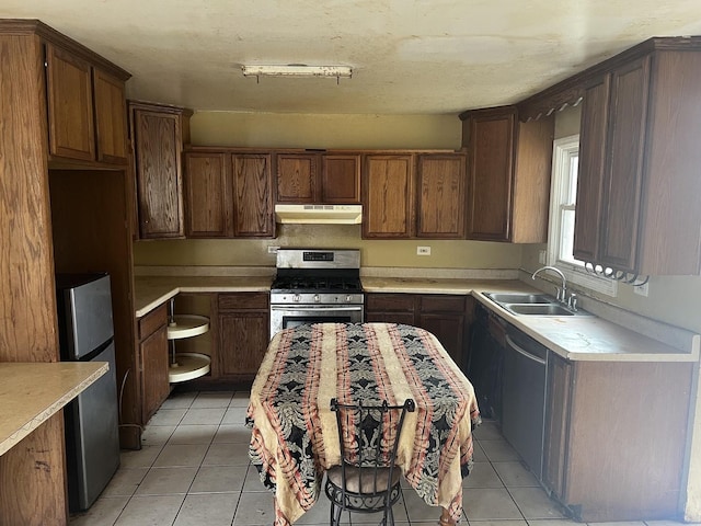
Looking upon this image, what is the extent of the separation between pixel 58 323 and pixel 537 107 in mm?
3212

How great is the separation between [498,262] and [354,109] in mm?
1884

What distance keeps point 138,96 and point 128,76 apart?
72 centimetres

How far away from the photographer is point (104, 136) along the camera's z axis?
2.68 metres

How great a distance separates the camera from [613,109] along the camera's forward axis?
248cm

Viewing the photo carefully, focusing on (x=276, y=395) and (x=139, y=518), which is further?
(x=139, y=518)

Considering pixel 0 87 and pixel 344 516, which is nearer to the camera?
pixel 0 87

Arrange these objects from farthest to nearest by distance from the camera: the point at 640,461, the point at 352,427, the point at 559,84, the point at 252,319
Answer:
the point at 252,319 → the point at 559,84 → the point at 640,461 → the point at 352,427

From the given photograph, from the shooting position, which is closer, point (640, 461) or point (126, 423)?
point (640, 461)

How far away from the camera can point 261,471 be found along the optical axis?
1.97m

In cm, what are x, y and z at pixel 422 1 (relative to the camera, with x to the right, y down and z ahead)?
(26, -96, 182)

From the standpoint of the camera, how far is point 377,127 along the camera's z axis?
4395mm

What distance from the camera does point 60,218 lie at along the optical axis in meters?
2.96

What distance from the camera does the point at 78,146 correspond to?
2.39m

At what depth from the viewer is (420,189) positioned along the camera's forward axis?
421cm

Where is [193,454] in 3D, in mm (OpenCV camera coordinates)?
(-985, 1197, 3100)

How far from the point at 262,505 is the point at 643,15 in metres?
2.83

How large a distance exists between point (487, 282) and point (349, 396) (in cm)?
272

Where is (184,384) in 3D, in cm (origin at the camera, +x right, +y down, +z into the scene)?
(-137, 100, 410)

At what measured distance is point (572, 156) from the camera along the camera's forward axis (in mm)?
3566

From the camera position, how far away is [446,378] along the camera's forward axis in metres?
2.14

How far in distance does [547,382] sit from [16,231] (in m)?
2.64

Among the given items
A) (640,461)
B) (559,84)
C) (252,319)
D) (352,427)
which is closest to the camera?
(352,427)
